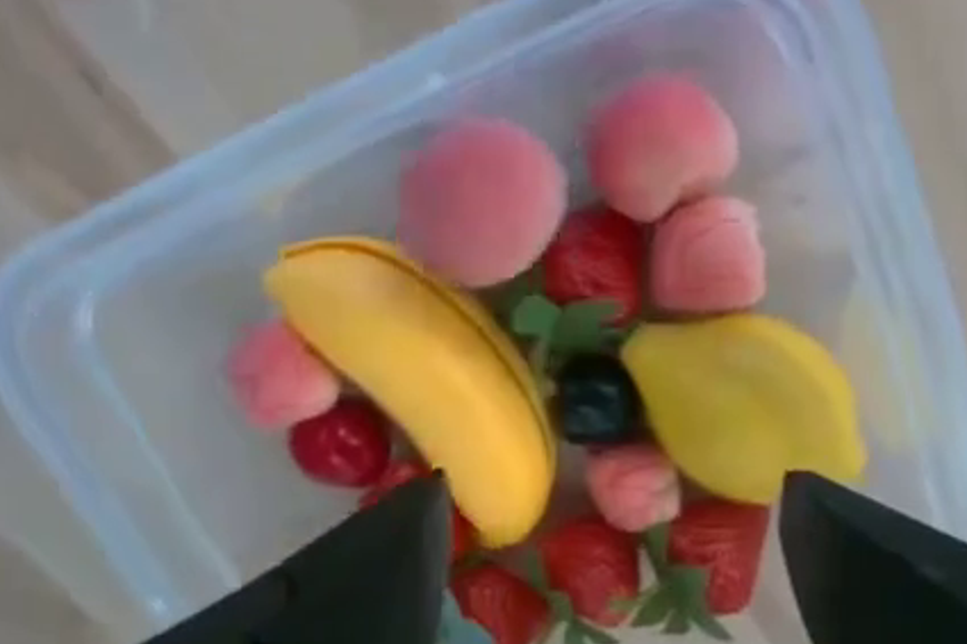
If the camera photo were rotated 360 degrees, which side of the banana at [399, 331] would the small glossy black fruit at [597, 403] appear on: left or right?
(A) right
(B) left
A
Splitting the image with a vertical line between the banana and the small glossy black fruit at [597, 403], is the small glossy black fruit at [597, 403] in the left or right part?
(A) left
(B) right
B
